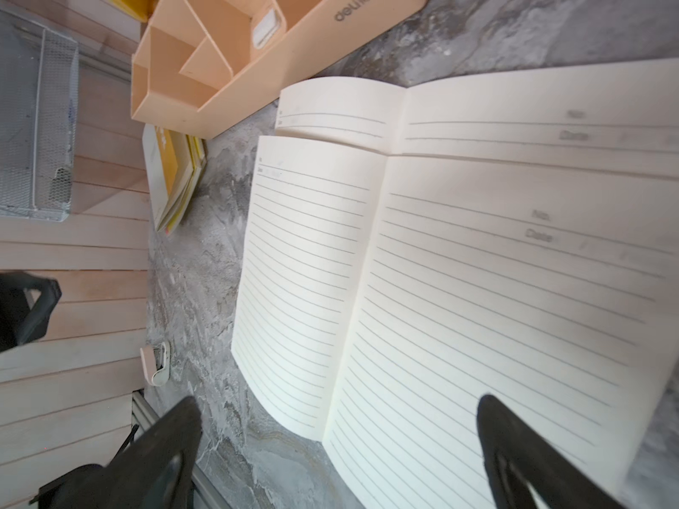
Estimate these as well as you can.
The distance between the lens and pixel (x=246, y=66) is 24.7 cm.
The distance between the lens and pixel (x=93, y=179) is 64.2 cm.
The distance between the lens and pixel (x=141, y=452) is 7.0 cm.
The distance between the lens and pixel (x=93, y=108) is 64.2 cm.
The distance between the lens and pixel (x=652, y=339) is 10.5 cm.
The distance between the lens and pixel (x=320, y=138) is 22.0 cm.
